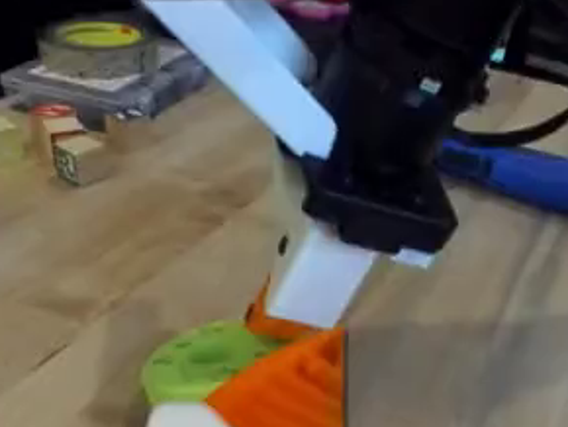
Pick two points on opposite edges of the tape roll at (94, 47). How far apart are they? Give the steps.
Real span ≈ 10.8 cm
Opposite edges: (40, 47), (155, 47)
Apparent span = 155 − 40 = 115 px
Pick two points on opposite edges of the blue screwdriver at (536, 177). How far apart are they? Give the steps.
Real span ≈ 4.5 cm
Opposite edges: (530, 204), (542, 153)
Apparent span = √((542 − 530)² + (204 − 153)²) = 52 px
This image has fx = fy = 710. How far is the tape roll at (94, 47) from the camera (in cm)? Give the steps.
Distance = focal length × real span / apparent span = 710 × 10.8 / 115 = 66.7 cm
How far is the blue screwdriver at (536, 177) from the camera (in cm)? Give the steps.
Distance = focal length × real span / apparent span = 710 × 4.5 / 52 = 61.4 cm
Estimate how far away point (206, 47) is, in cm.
23.8
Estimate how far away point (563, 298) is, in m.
0.52
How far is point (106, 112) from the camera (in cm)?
65.7
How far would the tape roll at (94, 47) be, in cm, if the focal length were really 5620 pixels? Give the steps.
Distance = focal length × real span / apparent span = 5620 × 10.8 / 115 = 527.8 cm
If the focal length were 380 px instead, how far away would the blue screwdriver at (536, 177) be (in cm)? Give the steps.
Distance = focal length × real span / apparent span = 380 × 4.5 / 52 = 32.9 cm
